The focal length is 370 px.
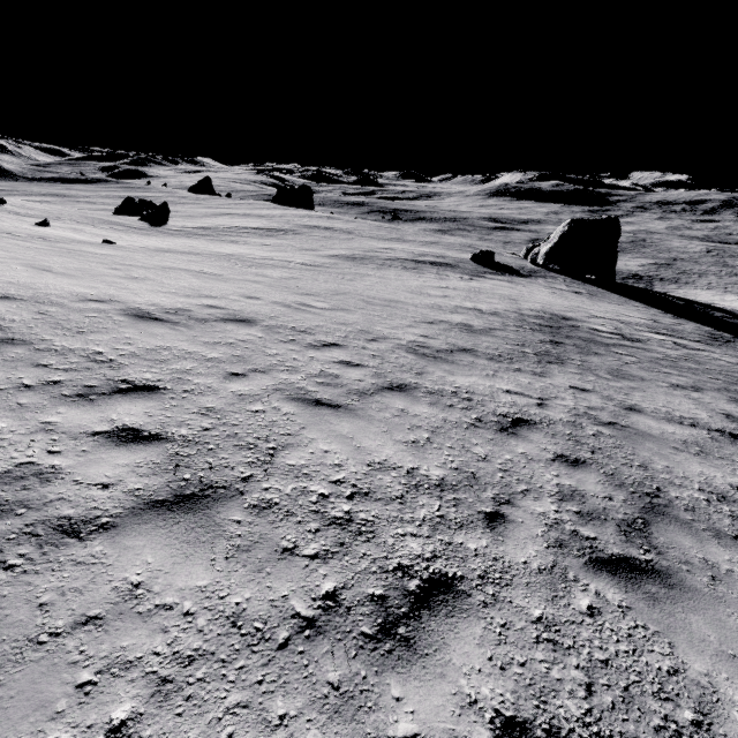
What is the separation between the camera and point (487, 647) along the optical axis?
275 centimetres

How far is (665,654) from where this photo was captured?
310 centimetres

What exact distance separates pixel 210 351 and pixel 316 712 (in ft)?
17.8

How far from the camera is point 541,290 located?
1045 inches

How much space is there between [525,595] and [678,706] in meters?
1.16

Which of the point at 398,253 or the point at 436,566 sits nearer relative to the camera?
the point at 436,566

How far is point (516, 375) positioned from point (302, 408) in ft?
19.8

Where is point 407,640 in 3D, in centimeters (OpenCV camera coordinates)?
(28, 194, 264)

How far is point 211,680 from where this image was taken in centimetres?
214

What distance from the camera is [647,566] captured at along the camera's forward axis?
13.3 ft

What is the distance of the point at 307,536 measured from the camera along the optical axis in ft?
10.6

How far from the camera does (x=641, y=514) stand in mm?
4922

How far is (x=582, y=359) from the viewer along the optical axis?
39.2 feet

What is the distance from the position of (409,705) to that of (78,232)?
2824 centimetres

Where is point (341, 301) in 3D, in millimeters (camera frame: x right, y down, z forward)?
(-986, -2455, 13430)

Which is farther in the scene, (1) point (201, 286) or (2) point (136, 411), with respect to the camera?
(1) point (201, 286)

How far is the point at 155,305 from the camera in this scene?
824 centimetres

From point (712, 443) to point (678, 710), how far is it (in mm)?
6987

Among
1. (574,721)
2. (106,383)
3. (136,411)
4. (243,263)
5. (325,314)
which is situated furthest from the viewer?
(243,263)

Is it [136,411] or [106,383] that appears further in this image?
[106,383]

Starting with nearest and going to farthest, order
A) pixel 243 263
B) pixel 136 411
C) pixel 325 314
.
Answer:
pixel 136 411, pixel 325 314, pixel 243 263

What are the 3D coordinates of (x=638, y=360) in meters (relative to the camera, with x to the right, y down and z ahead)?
(9.61, -0.31, 13.16)

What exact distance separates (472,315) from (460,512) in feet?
40.1
